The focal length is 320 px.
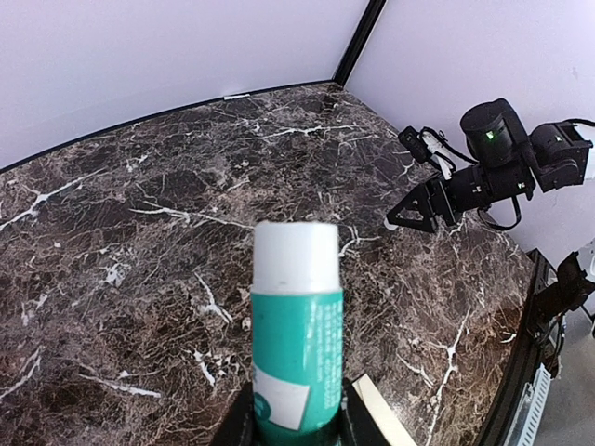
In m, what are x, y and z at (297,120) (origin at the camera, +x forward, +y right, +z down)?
(0.623, 0.017, -0.210)

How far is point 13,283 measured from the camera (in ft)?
0.855

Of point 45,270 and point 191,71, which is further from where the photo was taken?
point 191,71

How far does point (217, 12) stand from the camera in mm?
452

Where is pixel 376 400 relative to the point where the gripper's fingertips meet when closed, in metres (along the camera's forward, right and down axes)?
(0.225, 0.097, 0.146)

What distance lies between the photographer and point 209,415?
0.262 metres

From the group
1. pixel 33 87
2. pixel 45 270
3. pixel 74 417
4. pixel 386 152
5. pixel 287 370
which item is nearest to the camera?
pixel 287 370

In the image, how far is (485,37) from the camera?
1.814 feet

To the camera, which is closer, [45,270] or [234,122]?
[45,270]

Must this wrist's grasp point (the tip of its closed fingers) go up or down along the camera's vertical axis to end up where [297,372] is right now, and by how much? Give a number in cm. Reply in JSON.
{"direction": "up", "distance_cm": 2.0}

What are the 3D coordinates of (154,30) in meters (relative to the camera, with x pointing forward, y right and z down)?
(0.401, -0.208, -0.300)

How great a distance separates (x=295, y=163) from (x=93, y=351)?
0.411 meters

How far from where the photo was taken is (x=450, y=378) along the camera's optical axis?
36.3 cm

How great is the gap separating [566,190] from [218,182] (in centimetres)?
75.9

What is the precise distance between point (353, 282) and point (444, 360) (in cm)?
17.4

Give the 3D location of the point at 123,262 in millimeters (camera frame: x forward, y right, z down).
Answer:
(329, -190, 44)

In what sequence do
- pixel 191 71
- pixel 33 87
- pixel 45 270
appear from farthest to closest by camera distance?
pixel 191 71 > pixel 33 87 > pixel 45 270

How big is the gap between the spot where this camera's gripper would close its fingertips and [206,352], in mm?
240

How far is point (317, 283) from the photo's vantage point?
72 millimetres

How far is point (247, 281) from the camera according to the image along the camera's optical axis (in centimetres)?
36.9

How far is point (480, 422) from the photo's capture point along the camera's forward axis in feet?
1.080

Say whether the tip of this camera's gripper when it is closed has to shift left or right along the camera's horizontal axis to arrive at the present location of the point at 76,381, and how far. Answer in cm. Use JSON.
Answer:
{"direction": "left", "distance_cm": 20.8}

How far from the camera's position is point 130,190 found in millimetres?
393

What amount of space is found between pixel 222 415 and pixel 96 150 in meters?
0.400

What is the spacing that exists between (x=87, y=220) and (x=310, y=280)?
37.3 cm

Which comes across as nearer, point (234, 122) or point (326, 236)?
point (326, 236)

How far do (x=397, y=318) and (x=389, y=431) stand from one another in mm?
154
